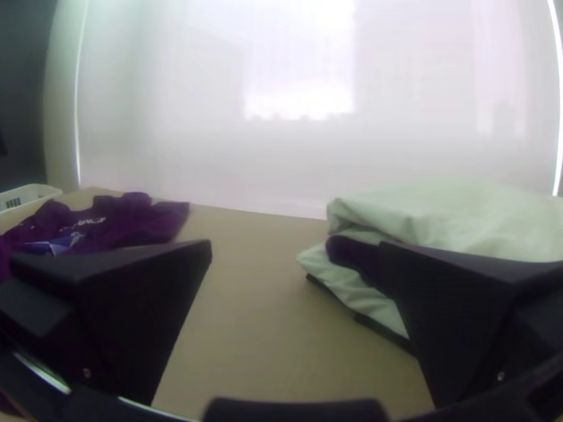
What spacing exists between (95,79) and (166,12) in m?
0.472

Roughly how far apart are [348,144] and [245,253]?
0.364 m

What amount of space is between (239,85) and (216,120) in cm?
11.9

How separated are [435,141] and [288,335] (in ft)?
1.766

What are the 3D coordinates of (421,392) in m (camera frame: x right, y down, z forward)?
(0.114, 0.161, 0.167)

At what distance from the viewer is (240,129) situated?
695 millimetres

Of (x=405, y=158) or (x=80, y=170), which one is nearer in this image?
(x=405, y=158)

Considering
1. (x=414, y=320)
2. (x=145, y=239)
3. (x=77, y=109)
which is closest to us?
(x=414, y=320)

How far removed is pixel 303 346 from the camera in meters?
0.242

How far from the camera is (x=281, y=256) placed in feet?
1.382

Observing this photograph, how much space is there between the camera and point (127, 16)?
0.713 meters

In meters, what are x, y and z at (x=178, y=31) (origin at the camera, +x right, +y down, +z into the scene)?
(-0.341, -0.556, 0.668)

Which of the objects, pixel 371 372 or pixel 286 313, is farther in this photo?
pixel 286 313

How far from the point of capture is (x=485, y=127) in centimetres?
48.7

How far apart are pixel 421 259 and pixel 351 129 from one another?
581 mm

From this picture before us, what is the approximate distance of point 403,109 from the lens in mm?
547

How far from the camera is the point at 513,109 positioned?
443 mm

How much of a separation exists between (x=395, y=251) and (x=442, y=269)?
27mm

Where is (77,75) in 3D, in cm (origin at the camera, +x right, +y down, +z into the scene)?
(-102.3, -61.4, 90.1)

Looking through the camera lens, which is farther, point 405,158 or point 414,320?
point 405,158

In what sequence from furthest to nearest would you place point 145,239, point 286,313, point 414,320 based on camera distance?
point 145,239, point 286,313, point 414,320

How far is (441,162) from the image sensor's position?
1.809 feet

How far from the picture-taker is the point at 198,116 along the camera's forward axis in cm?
72.8
